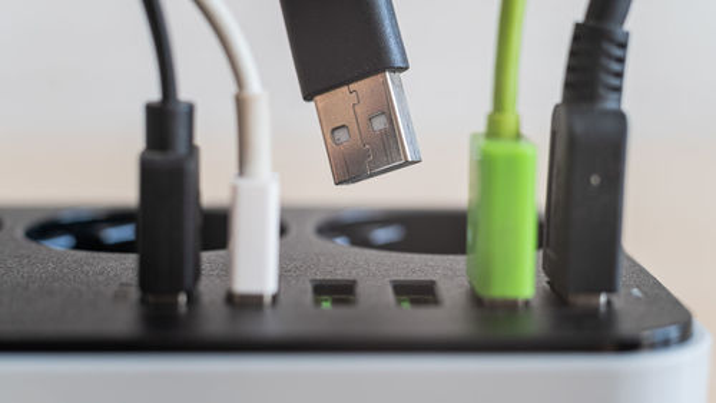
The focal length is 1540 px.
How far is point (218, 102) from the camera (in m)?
0.313
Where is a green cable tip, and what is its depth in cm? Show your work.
Location: (501, 218)
Edge pixels: (501, 139), (501, 299)
Size in the image = 299 − 139 = 160 px
True size ≈ 1.9 cm
Depth = focal length × true size / size in the image = 1540 × 1.9 / 160 = 18.3 cm
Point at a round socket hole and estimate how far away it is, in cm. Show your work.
Location: (115, 230)
Edge pixels: (26, 233), (284, 230)
Size in the image = √((284 − 26)² + (233 − 230)²) = 258 px
True size ≈ 4.2 cm
Depth = focal length × true size / size in the image = 1540 × 4.2 / 258 = 25.1 cm
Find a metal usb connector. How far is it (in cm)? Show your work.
Location: (367, 128)
Edge pixels: (364, 178), (371, 76)
Size in the image = √((371 − 364)² + (178 − 76)²) = 102 px
True size ≈ 1.3 cm
Depth = focal length × true size / size in the image = 1540 × 1.3 / 102 = 19.6 cm
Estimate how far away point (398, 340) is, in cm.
17.2
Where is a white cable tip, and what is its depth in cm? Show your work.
Location: (254, 238)
Edge pixels: (252, 300), (257, 178)
Size in the image = √((257 − 252)² + (300 − 178)²) = 122 px
True size ≈ 1.4 cm
Depth = focal length × true size / size in the image = 1540 × 1.4 / 122 = 17.7 cm
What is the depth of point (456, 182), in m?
0.318
